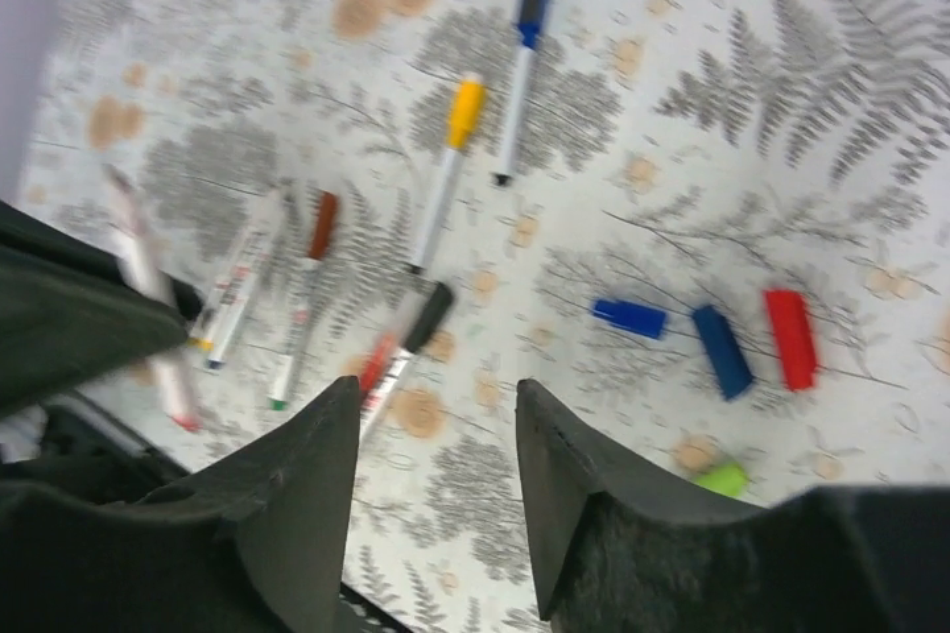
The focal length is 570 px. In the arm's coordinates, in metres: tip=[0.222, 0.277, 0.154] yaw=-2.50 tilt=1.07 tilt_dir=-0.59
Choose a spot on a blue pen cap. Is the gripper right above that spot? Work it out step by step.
Blue pen cap: pixel (631, 317)
Going straight down, the gripper lands at: (595, 384)
Gap right in the image ≈ 0.021 m
Gap up in the image ≈ 0.031 m
Image right, in the arm's axes = (cos(yaw), sin(yaw)) = (cos(-2.50), sin(-2.50)) = (-0.801, -0.598)
Image up, in the arm's axes = (-sin(yaw), cos(yaw)) = (0.598, -0.801)
Move = gap right × image right + gap up × image up = 0.021 × (-0.801, -0.598) + 0.031 × (0.598, -0.801) = (0.002, -0.037) m
Goal = tip + move = (0.222, 0.277) + (0.002, -0.037) = (0.224, 0.240) m
Length of the move = √(0.002² + (-0.037)²) = 0.037 m
Lined up (within 0.02 m)? 0.037 ≥ 0.02, so no
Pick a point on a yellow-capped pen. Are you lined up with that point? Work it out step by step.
Yellow-capped pen: pixel (471, 91)
Going straight down, the gripper lands at: (595, 384)
Gap right in the image ≈ -0.058 m
Gap up in the image ≈ 0.154 m
Image right, in the arm's axes = (cos(yaw), sin(yaw)) = (cos(-2.50), sin(-2.50)) = (-0.801, -0.598)
Image up, in the arm's axes = (-sin(yaw), cos(yaw)) = (0.598, -0.801)
Move = gap right × image right + gap up × image up = -0.058 × (-0.801, -0.598) + 0.154 × (0.598, -0.801) = (0.139, -0.089) m
Goal = tip + move = (0.222, 0.277) + (0.139, -0.089) = (0.361, 0.188) m
Length of the move = √(0.139² + (-0.089)²) = 0.165 m
Lined up (within 0.02 m)? 0.165 ≥ 0.02, so no
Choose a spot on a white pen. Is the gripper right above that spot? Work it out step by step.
White pen: pixel (137, 260)
Going straight down, the gripper lands at: (595, 384)
Gap right in the image ≈ -0.078 m
Gap up in the image ≈ 0.036 m
Image right, in the arm's axes = (cos(yaw), sin(yaw)) = (cos(-2.50), sin(-2.50)) = (-0.801, -0.598)
Image up, in the arm's axes = (-sin(yaw), cos(yaw)) = (0.598, -0.801)
Move = gap right × image right + gap up × image up = -0.078 × (-0.801, -0.598) + 0.036 × (0.598, -0.801) = (0.084, 0.018) m
Goal = tip + move = (0.222, 0.277) + (0.084, 0.018) = (0.306, 0.295) m
Length of the move = √(0.084² + 0.018²) = 0.086 m
Lined up (within 0.02 m)? 0.086 ≥ 0.02, so no
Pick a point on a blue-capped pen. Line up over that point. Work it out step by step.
Blue-capped pen: pixel (507, 152)
Going straight down, the gripper lands at: (595, 384)
Gap right in the image ≈ -0.039 m
Gap up in the image ≈ 0.119 m
Image right, in the arm's axes = (cos(yaw), sin(yaw)) = (cos(-2.50), sin(-2.50)) = (-0.801, -0.598)
Image up, in the arm's axes = (-sin(yaw), cos(yaw)) = (0.598, -0.801)
Move = gap right × image right + gap up × image up = -0.039 × (-0.801, -0.598) + 0.119 × (0.598, -0.801) = (0.102, -0.072) m
Goal = tip + move = (0.222, 0.277) + (0.102, -0.072) = (0.324, 0.205) m
Length of the move = √(0.102² + (-0.072)²) = 0.125 m
Lined up to begin with (within 0.02 m)? 0.125 ≥ 0.02, so no
